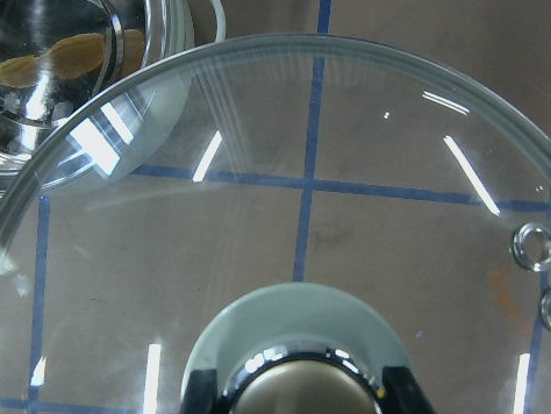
Is the spot at pixel column 308, row 212 less than 29 centimeters out from the lens? True or false? False
What's the distance to the spot at pixel column 548, row 315 from the camera position? In cm, please. A rough figure will do. Leave out the unit. 23
How far back from the lens is the spot at pixel column 495, row 26? In cm, please. A rough figure will do. Leave out the unit. 49
How far back from the lens is the spot at pixel column 527, row 29? In cm, please. A rough figure will do. Leave out the unit. 49
Compute the depth of the spot at pixel column 322, row 237 in camera coordinates. In cm, please. A rough figure will do. Leave out the unit. 43
What is the depth value of the spot at pixel column 348, row 282? In cm, please. A rough figure will do. Leave out the unit. 46
Could you estimate how far the spot at pixel column 384, row 190 is from the camera? In cm, please. A rough figure will do. Leave out the unit. 45
